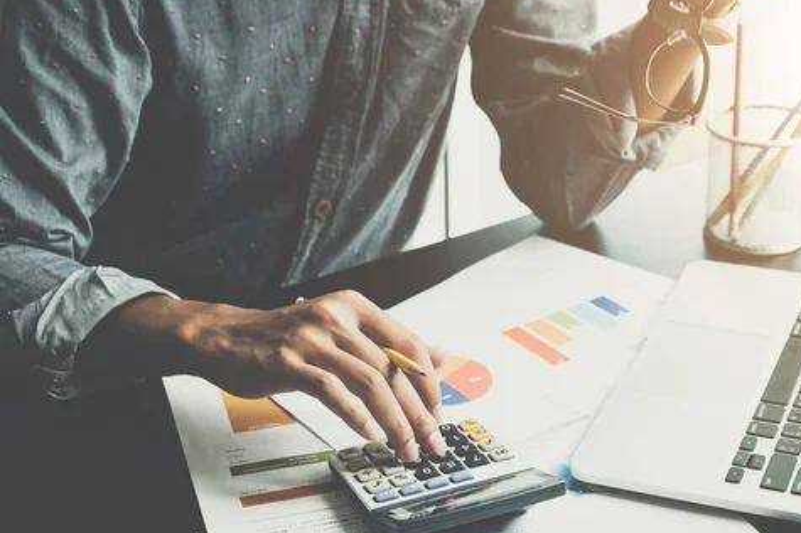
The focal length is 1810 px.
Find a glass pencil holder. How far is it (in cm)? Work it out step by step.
Location: (759, 181)
Edges: (757, 255), (761, 105)
Span in the image = √((761 - 757)² + (255 - 105)²) = 150 px
Physical span ≈ 11.3 cm
Depth = focal length × physical span / span in the image = 1810 × 11.3 / 150 = 136.4 cm
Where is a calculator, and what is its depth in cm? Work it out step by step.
Location: (442, 483)
Edges: (338, 476), (562, 479)
Span in the image = √((562 - 338)² + (479 - 476)²) = 224 px
Physical span ≈ 12.8 cm
Depth = focal length × physical span / span in the image = 1810 × 12.8 / 224 = 103.4 cm
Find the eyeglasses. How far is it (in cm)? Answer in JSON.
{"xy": [671, 41], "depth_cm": 135.0}
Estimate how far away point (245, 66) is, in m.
1.331
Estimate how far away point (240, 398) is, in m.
1.147
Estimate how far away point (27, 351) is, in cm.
114.1
